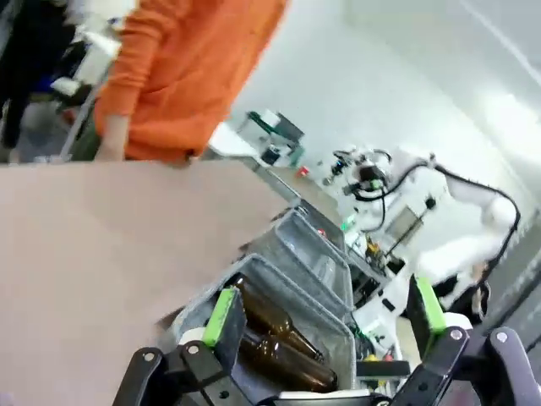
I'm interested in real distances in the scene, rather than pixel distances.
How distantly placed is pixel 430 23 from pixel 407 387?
10.919 feet

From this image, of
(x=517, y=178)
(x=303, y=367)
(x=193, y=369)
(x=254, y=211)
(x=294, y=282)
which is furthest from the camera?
(x=517, y=178)

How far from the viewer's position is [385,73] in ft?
8.807

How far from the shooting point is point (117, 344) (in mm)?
278

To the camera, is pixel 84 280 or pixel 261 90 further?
pixel 261 90

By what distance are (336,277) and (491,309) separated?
3.367m

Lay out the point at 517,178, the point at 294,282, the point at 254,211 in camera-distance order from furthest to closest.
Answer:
the point at 517,178
the point at 254,211
the point at 294,282

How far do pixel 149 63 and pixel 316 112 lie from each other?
2525mm

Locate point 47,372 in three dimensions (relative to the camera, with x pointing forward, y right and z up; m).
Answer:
(0.193, -0.200, -0.148)

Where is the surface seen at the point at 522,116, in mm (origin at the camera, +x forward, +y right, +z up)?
(2310, 2628, 949)

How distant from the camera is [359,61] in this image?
2.704 metres

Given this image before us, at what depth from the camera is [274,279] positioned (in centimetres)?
49.1

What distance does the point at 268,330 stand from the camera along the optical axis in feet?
1.378

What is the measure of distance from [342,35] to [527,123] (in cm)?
217.9

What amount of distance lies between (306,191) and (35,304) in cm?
207.8

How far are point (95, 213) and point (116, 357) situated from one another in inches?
9.12

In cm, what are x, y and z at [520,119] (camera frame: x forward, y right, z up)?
(234.1, 260.8, 91.6)

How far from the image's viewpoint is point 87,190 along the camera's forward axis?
43.6cm

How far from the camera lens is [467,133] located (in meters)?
2.623

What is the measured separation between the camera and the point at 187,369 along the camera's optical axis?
86mm

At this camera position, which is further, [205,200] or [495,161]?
[495,161]

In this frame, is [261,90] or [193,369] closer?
[193,369]

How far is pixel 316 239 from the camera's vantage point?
0.802m
